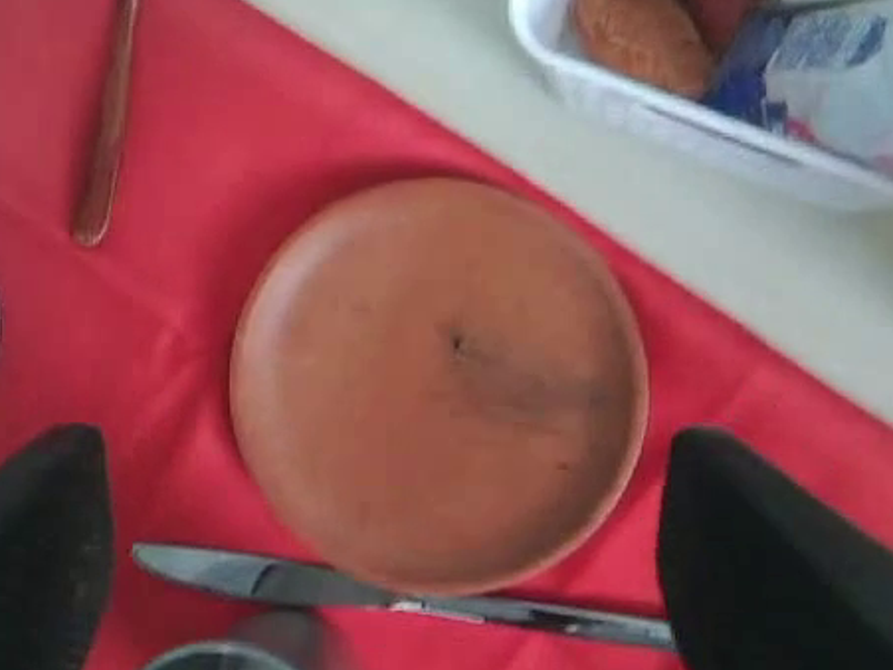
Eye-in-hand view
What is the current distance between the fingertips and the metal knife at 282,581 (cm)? Roughly 26.5 cm.
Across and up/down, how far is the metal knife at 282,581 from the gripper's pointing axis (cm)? Left: 3.6 cm, down: 17.7 cm.
